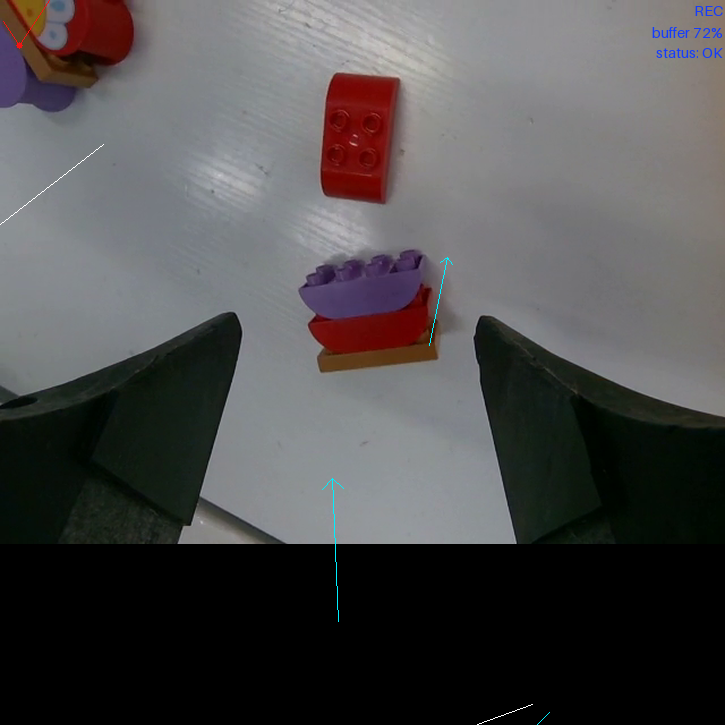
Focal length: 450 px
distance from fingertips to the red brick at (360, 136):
103mm
